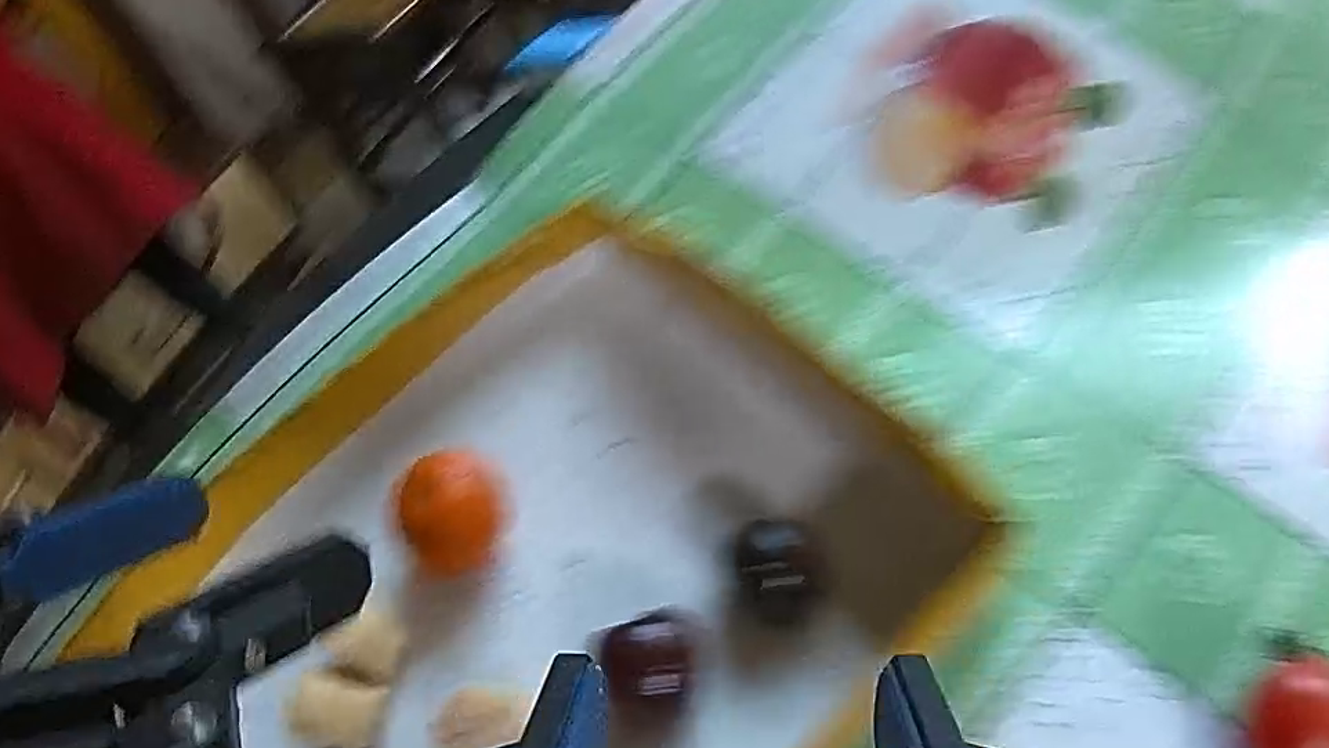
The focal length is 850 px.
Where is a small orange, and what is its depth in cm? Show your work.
Pixel: (453, 509)
Endpoints: (440, 450), (464, 572)
Apparent size = sqrt((464 - 440)^2 + (572 - 450)^2) = 124 px
Physical size ≈ 3.6 cm
Distance from the camera = focal length * physical size / apparent size = 850 * 3.6 / 124 = 24.7 cm
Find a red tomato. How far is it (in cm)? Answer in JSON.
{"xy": [1306, 715], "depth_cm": 15.3}
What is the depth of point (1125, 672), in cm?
19.4
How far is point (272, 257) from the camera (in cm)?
157.0
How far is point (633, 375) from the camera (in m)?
0.271
